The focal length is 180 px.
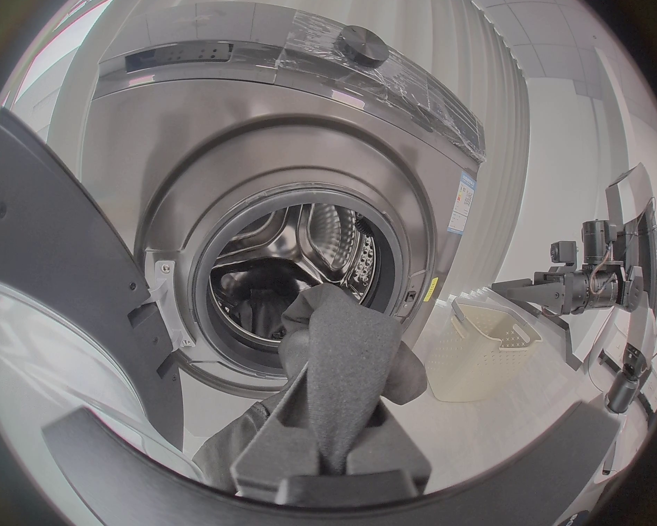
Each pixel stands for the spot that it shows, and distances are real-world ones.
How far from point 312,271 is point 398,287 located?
0.31 metres

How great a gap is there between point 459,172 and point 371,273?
0.25 m

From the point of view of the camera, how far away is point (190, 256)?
165mm

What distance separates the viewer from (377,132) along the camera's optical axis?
174 mm

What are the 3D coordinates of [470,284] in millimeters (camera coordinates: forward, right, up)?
(1391, 1301, -193)

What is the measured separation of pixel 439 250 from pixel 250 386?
42.6cm

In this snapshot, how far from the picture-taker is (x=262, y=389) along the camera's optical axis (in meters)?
0.29

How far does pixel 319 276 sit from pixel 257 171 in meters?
0.43

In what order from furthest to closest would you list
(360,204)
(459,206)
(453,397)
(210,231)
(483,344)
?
(453,397), (483,344), (459,206), (360,204), (210,231)

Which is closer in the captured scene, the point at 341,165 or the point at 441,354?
the point at 341,165

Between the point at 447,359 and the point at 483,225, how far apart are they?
1128 mm

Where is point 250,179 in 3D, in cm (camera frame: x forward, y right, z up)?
(16.1, -7.7, 8.2)

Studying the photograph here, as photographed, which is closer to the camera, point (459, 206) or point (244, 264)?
point (459, 206)

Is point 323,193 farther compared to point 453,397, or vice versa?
point 453,397

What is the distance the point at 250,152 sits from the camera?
0.15 meters

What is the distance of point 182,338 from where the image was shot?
0.19 meters

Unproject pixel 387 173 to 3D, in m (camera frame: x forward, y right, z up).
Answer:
(0.206, 0.074, 0.112)

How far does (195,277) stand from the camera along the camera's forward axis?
0.567 feet

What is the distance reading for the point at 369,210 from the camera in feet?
0.71

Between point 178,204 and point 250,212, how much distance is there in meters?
0.07

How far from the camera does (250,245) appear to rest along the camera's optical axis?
46.0 centimetres

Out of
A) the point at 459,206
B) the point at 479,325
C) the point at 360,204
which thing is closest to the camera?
the point at 360,204

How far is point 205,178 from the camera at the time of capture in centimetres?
14.2
